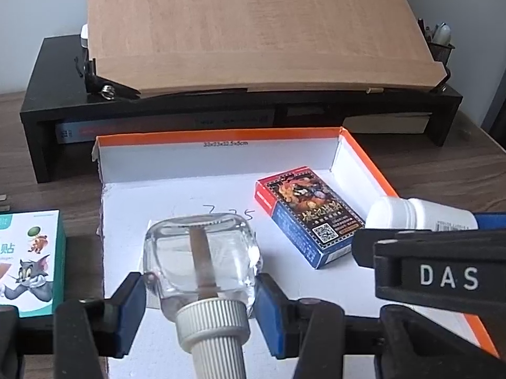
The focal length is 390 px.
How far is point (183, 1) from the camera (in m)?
0.34
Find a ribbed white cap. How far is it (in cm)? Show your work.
Location: (215, 340)
Edge pixels: (180, 345), (243, 344)
Span in pixels = sqrt((243 - 180)^2 + (345 - 344)^2) = 63 px
True span ≈ 2.1 cm
Depth = focal length * true span / span in pixels = 390 * 2.1 / 63 = 13.0 cm
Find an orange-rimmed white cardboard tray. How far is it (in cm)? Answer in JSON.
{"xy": [361, 177], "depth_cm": 32.7}
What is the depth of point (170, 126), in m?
0.34
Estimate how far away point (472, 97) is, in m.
0.70
